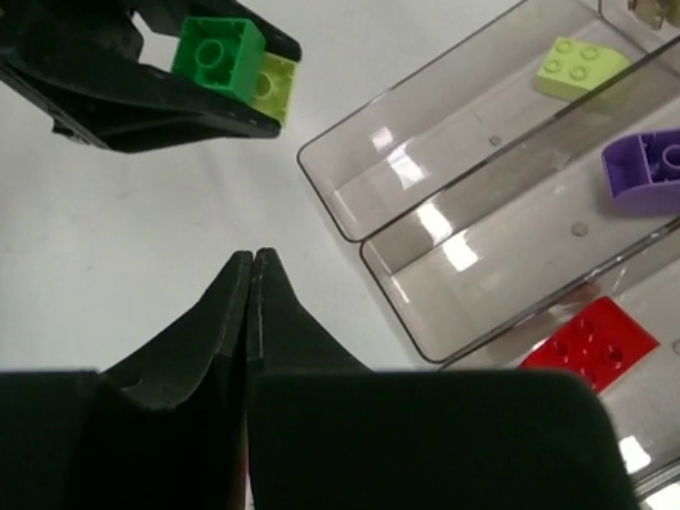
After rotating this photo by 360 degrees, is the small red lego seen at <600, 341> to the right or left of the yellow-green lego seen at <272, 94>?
Right
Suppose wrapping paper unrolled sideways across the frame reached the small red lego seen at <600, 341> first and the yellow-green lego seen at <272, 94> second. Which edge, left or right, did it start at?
Right
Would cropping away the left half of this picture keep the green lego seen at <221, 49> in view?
No
